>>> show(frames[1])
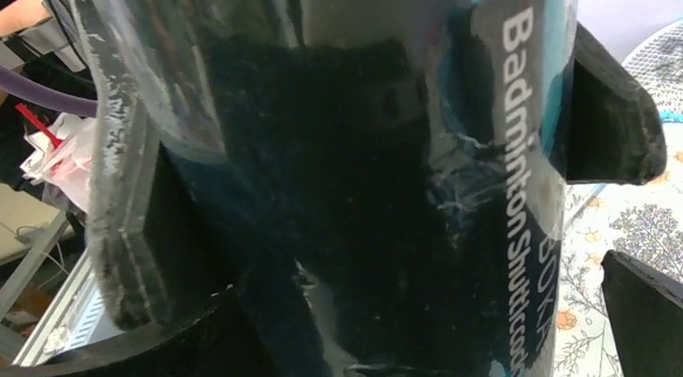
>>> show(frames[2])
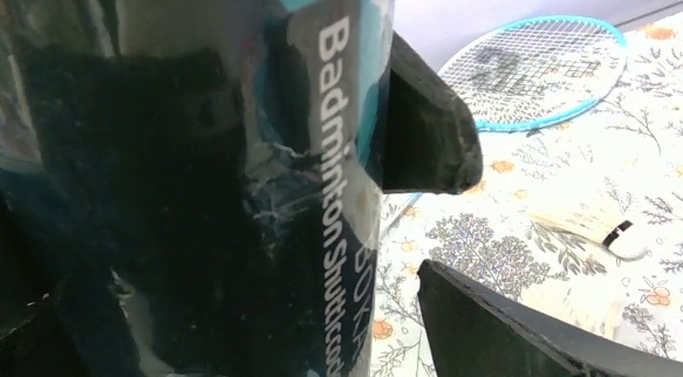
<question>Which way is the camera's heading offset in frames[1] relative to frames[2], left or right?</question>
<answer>Left.</answer>
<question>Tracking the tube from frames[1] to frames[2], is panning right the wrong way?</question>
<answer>Yes.</answer>
